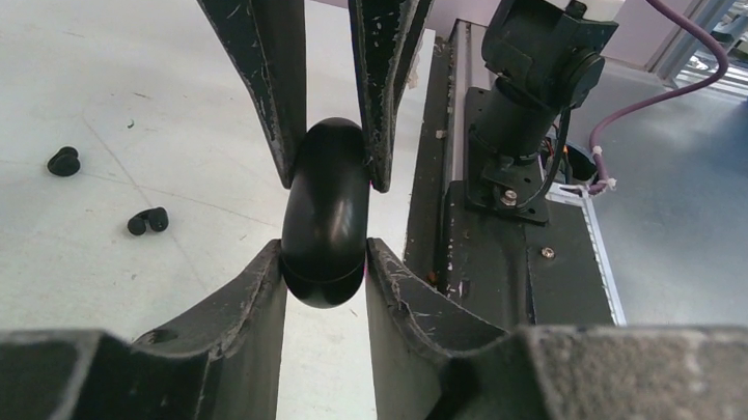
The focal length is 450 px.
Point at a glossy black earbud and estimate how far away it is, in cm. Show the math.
Pixel: (154, 217)
Edge pixels: (128, 225), (168, 218)
Span in pixels = sqrt((168 - 128)^2 + (225 - 218)^2) = 41 px
Real span ≈ 2.6 cm
Distance = focal length * real span / span in pixels = 450 * 2.6 / 41 = 28.5 cm
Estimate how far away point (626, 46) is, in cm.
64.7
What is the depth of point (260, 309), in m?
0.087
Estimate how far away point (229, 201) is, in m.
0.343
